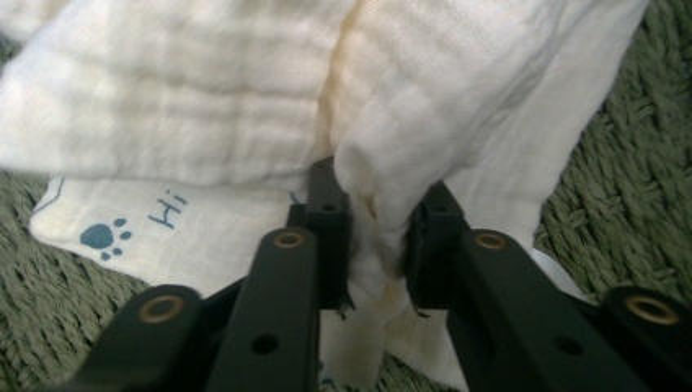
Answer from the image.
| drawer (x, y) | Drawer not found. |
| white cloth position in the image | x=123, y=221 |
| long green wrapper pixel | Not visible. |
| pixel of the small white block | Not in the image. |
